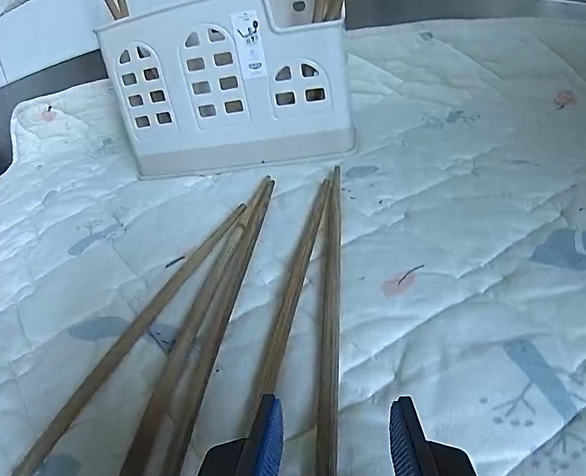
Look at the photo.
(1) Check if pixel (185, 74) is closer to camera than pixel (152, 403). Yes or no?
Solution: No.
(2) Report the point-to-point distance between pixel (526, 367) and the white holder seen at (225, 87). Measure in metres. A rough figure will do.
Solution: 0.28 metres.
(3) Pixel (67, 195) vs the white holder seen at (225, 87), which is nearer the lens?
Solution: The white holder seen at (225, 87).
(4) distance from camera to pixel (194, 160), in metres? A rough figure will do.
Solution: 0.37 metres.
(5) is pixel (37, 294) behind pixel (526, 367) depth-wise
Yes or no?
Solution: Yes.
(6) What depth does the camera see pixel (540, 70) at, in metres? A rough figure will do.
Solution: 0.39 metres.
